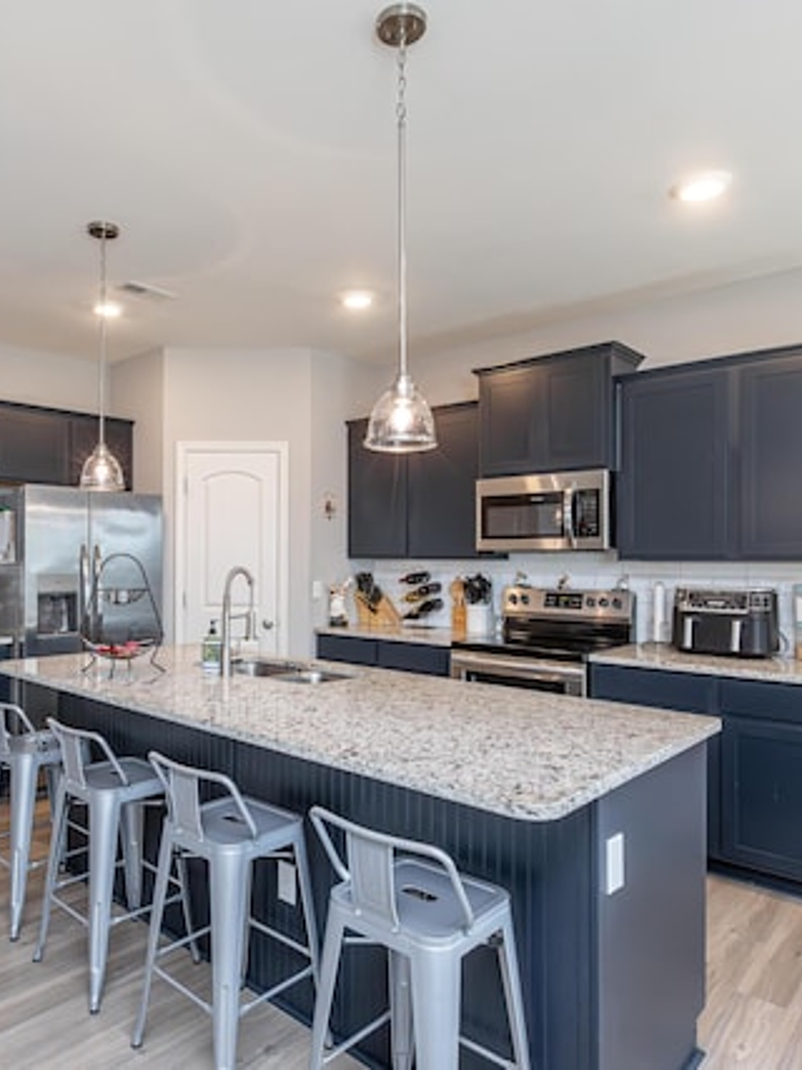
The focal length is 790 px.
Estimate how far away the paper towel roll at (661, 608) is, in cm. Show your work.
Edge pixels: (661, 582), (661, 643)
Actual span ≈ 31.7 cm
Span in the image = 643 - 582 = 61 px
Distance = focal length * actual span / span in the image = 790 * 31.7 / 61 = 410.5 cm
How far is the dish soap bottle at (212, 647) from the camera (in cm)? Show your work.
Edge pixels: (215, 620), (210, 673)
Actual span ≈ 21.4 cm
Span in the image = sqrt((215 - 210)^2 + (673 - 620)^2) = 53 px
Distance = focal length * actual span / span in the image = 790 * 21.4 / 53 = 319.0 cm
